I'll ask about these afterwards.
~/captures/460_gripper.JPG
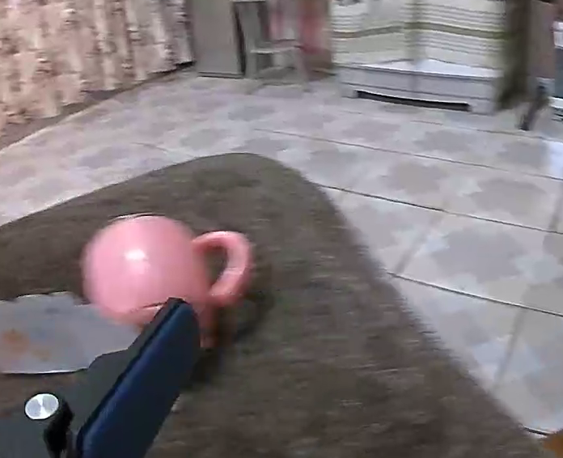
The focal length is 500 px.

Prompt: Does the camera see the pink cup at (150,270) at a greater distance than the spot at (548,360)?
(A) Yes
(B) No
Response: (B)

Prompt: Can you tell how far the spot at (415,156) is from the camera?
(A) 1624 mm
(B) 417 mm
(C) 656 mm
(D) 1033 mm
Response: (A)

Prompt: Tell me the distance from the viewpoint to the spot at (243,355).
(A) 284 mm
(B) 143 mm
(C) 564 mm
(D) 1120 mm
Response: (A)

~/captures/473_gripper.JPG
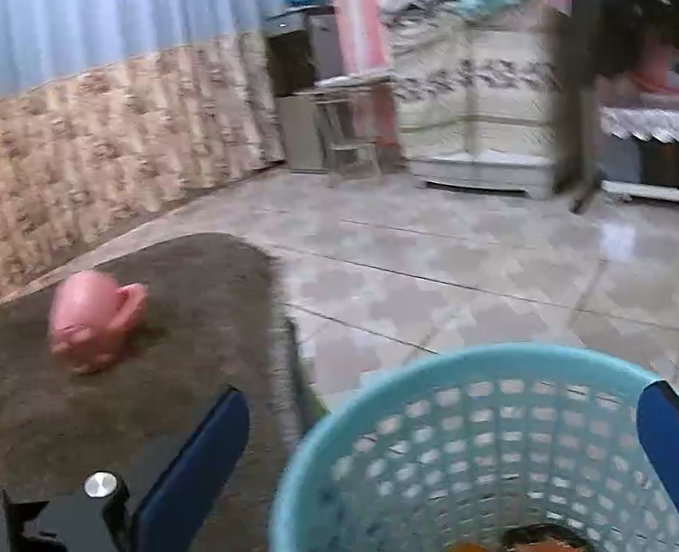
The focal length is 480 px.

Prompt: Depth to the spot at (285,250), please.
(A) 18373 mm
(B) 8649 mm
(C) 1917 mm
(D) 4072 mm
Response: (C)

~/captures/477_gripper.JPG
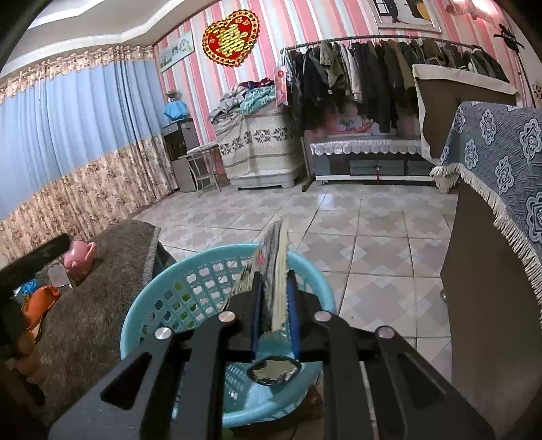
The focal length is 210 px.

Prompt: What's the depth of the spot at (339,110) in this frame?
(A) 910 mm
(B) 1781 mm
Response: (B)

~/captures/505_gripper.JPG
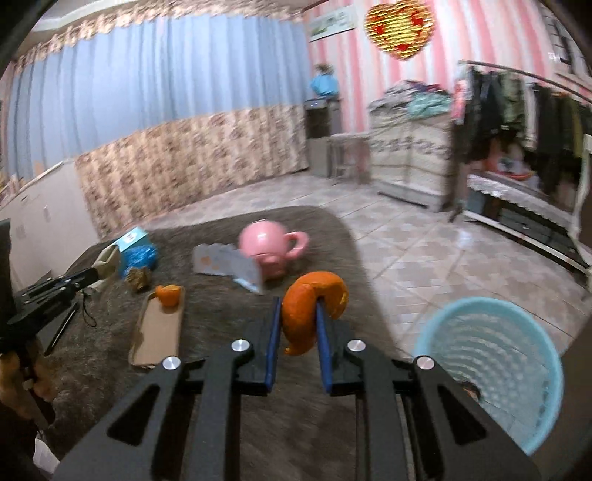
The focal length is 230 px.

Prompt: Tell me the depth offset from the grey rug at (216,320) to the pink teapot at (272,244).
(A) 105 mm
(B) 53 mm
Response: (B)

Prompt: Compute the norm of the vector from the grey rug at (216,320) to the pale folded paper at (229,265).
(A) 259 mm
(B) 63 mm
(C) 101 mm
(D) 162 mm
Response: (C)

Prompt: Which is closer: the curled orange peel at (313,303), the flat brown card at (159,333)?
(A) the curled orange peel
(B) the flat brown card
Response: (A)

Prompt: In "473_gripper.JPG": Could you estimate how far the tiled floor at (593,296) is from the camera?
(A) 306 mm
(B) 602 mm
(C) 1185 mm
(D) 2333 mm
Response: (C)

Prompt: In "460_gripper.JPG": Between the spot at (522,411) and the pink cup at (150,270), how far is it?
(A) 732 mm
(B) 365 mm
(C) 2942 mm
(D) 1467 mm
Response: (A)

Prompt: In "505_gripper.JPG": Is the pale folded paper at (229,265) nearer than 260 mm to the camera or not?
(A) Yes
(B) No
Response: (B)

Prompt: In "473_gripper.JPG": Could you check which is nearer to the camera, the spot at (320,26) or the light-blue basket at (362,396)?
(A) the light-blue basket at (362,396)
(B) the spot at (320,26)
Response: (A)

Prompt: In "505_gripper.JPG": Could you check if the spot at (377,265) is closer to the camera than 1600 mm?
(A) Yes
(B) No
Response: (A)

